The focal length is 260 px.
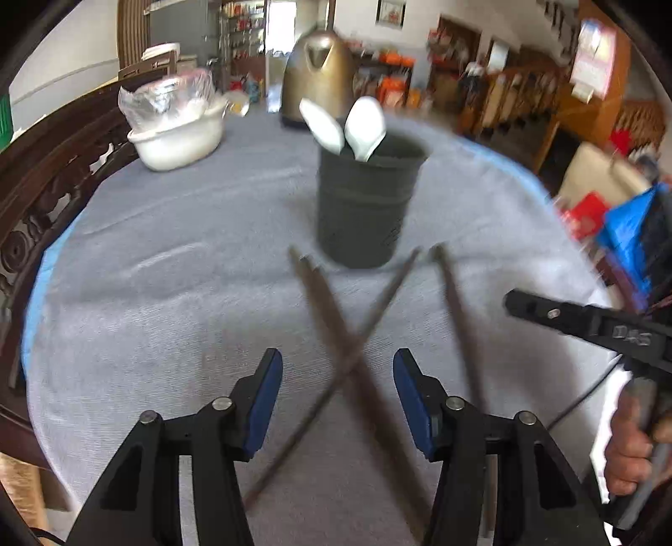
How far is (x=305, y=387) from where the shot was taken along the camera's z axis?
0.497 ft

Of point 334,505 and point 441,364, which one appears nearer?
point 334,505

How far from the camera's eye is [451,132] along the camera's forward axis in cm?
255.7

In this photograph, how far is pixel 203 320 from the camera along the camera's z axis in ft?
0.566

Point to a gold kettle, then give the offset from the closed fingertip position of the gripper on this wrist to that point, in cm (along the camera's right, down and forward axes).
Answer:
(319, 76), offset (-2.6, -40.2, 20.4)

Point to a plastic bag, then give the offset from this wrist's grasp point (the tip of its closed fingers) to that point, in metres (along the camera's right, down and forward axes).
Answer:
[163, 100], offset (-0.243, -0.302, 0.100)

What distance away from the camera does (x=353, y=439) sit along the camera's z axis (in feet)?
0.438

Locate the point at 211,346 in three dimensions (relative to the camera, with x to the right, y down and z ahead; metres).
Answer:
(-0.085, 0.040, 0.162)

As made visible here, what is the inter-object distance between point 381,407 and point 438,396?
78mm

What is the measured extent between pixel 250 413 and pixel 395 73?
4.297 metres

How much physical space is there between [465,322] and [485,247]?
0.112m

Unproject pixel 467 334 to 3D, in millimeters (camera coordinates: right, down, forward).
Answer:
(104, 36, 181)

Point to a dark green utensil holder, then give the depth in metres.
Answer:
(366, 202), 0.163 metres

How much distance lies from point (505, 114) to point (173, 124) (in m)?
3.394

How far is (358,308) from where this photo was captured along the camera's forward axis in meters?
0.190

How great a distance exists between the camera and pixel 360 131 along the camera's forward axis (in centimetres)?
17.5

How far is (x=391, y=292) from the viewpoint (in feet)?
0.657

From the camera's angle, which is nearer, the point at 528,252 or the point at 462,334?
the point at 462,334

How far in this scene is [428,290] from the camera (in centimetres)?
20.4

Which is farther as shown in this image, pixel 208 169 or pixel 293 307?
pixel 208 169
